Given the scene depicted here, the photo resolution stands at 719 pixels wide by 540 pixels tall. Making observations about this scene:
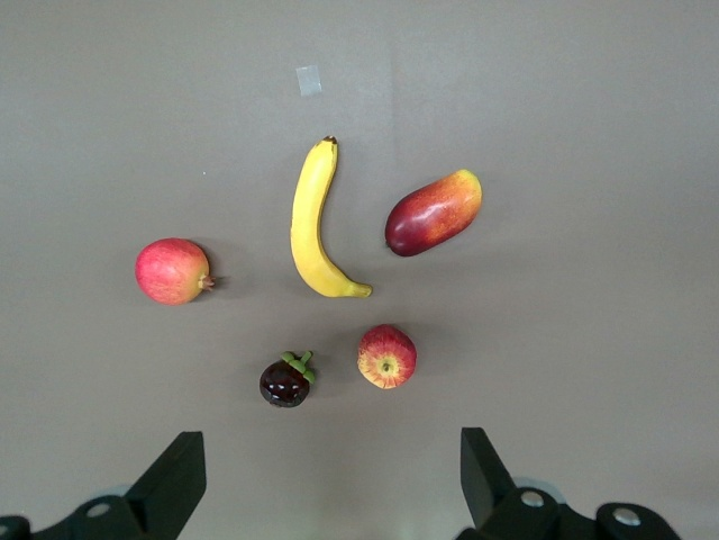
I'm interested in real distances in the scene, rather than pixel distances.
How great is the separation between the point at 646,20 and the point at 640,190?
18.1 centimetres

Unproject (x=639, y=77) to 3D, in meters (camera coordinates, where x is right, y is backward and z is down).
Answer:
(0.307, -0.478, -0.219)

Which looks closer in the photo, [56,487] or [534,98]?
[534,98]

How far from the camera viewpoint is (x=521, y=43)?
1.554 feet

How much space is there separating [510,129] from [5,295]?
26.18 inches

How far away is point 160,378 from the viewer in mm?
584

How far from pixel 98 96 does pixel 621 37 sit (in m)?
0.59

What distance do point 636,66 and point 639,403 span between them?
0.42m

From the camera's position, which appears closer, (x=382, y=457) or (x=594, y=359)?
(x=594, y=359)

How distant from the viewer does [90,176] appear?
520 mm

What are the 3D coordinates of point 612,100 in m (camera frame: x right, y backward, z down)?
(0.280, -0.484, -0.195)

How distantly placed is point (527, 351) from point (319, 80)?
0.42 metres

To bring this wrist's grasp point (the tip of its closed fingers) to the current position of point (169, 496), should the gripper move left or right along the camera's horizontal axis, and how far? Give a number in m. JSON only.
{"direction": "left", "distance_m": 0.045}

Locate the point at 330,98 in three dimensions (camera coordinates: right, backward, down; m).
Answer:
(-0.037, -0.493, -0.200)

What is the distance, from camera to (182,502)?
0.434 ft

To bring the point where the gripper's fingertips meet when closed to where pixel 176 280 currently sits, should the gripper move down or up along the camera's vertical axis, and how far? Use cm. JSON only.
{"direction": "up", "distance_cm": 5.6}

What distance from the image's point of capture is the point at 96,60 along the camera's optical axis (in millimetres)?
489

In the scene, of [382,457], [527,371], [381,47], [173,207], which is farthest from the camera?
[382,457]

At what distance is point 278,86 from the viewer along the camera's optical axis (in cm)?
49.1

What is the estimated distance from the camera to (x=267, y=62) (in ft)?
1.59

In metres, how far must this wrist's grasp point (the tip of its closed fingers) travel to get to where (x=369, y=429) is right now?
0.46

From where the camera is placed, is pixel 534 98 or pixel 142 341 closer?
pixel 534 98

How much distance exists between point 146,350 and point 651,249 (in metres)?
0.65

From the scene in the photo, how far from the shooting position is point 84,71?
0.49 m

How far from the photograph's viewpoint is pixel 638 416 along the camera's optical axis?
1.894ft

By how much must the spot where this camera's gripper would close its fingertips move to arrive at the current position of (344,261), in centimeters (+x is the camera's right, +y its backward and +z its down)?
(-1.3, -37.3, -7.9)

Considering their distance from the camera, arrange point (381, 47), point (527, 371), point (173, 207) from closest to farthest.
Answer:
point (381, 47)
point (173, 207)
point (527, 371)
